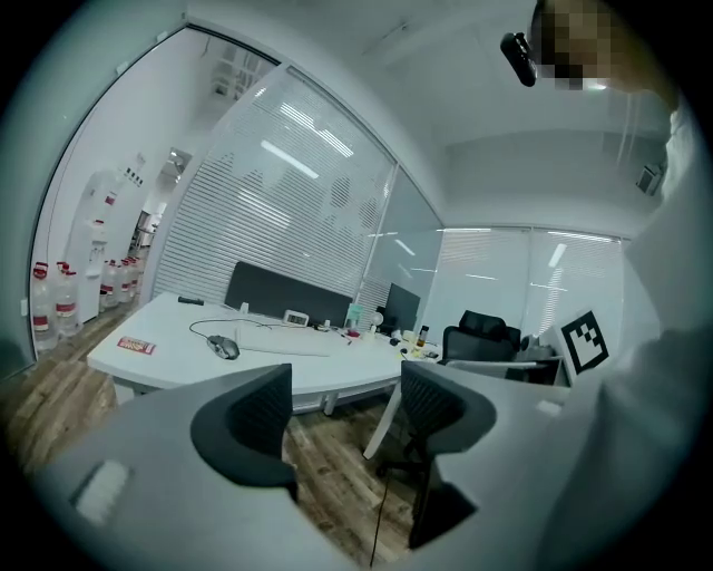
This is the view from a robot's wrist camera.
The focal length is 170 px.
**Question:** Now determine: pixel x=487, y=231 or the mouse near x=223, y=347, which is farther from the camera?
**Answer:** Pixel x=487, y=231

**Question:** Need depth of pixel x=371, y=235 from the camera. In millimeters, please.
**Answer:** 1358 mm

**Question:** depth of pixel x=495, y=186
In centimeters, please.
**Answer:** 176.6 cm

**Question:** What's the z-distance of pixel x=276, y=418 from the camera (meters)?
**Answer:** 0.066 m

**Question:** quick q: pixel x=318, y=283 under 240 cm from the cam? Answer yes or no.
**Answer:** Yes

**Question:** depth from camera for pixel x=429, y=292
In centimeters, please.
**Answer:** 216.9 cm

